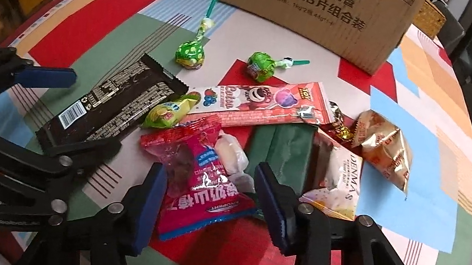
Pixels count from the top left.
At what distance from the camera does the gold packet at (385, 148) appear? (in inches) ~4.9 inches
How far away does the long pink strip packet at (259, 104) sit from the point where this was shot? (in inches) ~6.0 inches
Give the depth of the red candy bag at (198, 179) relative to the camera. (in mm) ~115 millimetres
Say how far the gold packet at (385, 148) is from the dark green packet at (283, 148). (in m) ~0.086 metres
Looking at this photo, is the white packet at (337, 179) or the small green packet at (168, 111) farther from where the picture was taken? The small green packet
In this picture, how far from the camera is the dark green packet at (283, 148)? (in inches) ~5.7 inches
